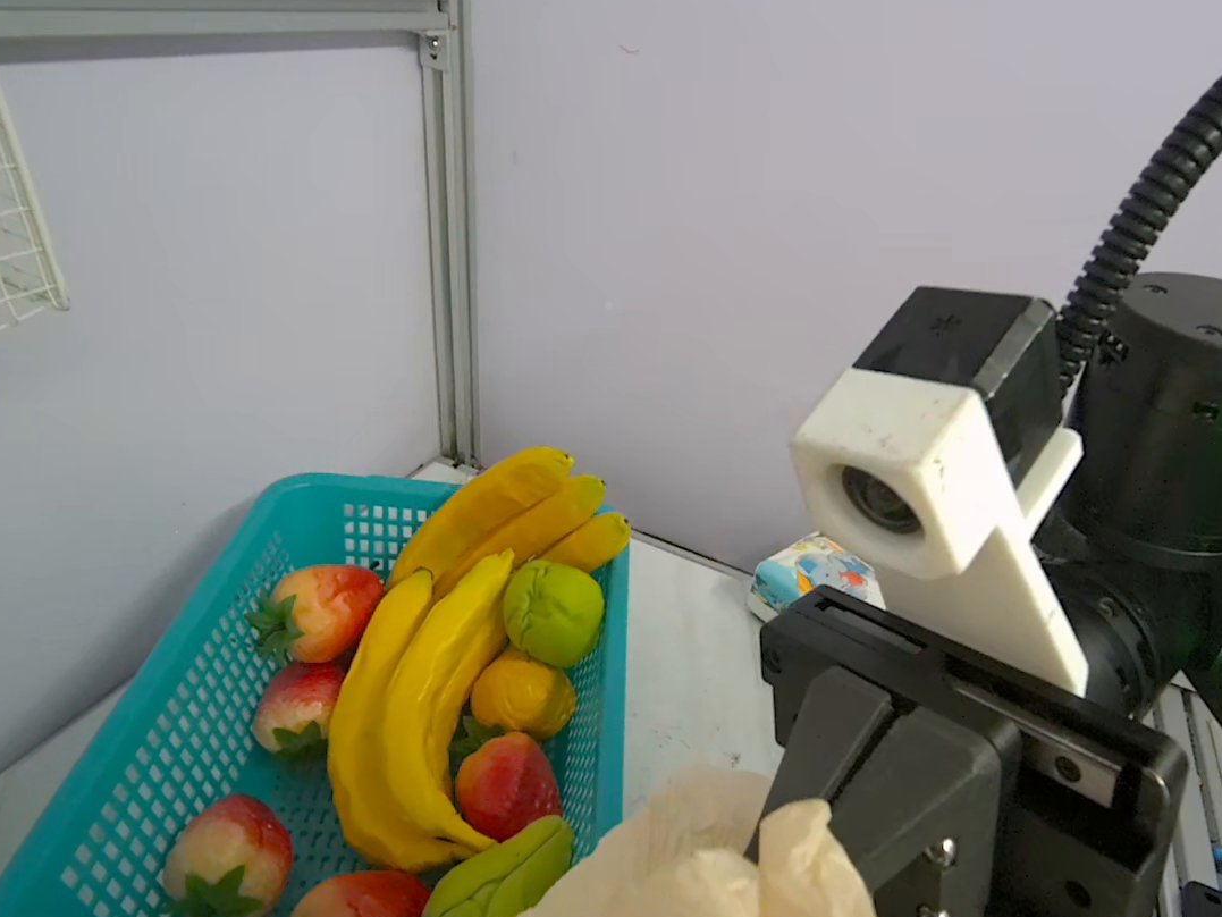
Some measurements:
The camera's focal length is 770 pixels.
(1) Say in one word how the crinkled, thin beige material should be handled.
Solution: Gently
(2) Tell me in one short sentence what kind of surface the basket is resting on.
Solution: It rests on a flat, whitish surface next to pale walls.
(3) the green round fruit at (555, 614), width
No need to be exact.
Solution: ~3in
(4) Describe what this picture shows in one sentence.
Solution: A black robotic gripper with a white-housed camera holds crinkled beige material beside a teal basket of bananas, strawberry-like fruit and other produce.
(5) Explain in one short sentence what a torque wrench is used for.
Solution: It tightens a bolt or nut to a specific torque.
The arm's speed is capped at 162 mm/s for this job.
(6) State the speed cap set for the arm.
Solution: 162 mm/s
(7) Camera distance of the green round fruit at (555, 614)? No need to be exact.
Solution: ~20in
